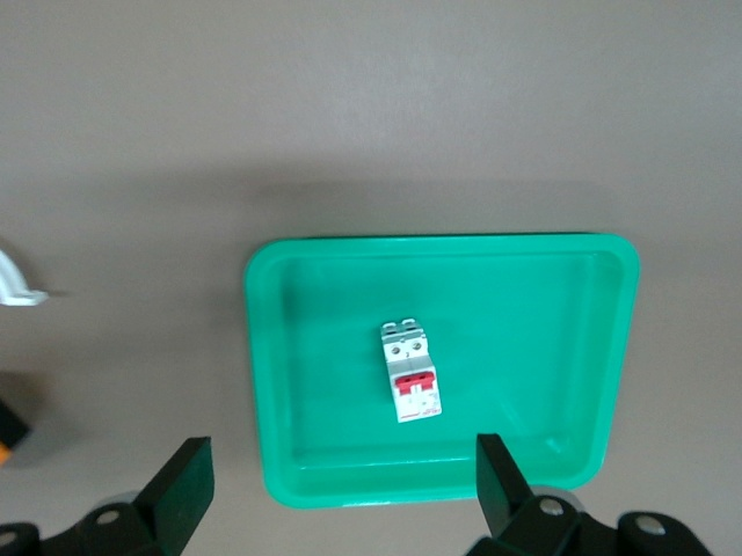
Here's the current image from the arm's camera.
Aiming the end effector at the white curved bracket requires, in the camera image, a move up.
